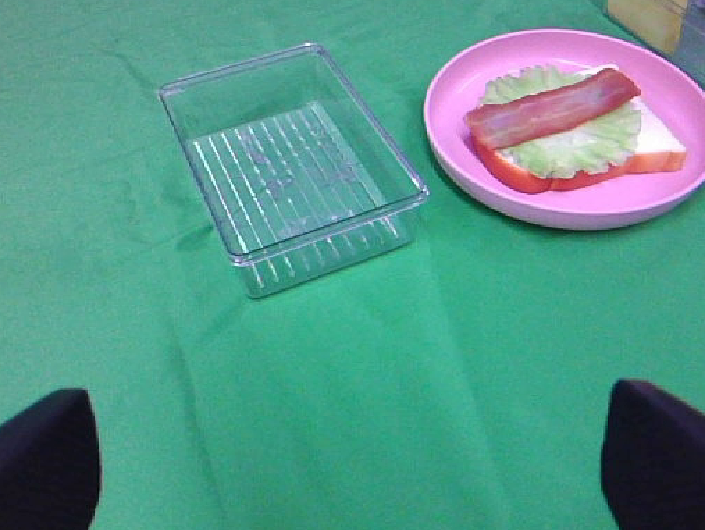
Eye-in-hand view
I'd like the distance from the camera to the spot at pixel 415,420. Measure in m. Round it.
0.39
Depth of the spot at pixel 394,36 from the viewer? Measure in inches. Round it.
25
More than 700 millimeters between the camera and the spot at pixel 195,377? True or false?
False
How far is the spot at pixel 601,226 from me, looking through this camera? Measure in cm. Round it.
45
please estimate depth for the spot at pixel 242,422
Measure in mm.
389
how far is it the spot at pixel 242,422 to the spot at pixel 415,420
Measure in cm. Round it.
10
